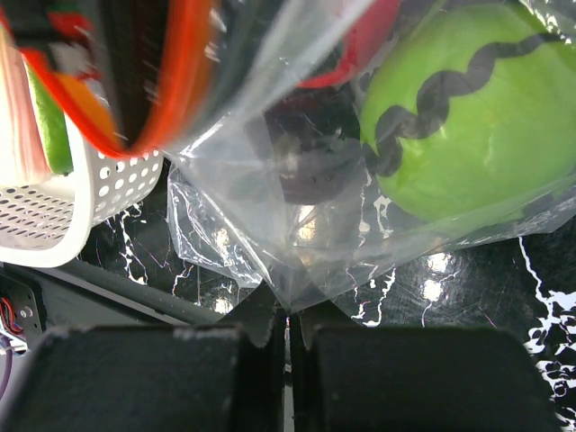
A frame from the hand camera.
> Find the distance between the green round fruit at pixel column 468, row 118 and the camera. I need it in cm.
12.5 centimeters
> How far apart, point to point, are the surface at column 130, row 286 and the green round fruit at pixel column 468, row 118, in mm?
319 millimeters
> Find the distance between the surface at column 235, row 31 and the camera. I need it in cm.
9.6 centimeters
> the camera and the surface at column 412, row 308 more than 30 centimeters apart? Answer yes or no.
no
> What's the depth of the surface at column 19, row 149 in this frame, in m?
0.278 meters
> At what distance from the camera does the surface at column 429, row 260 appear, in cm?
20.5 centimeters
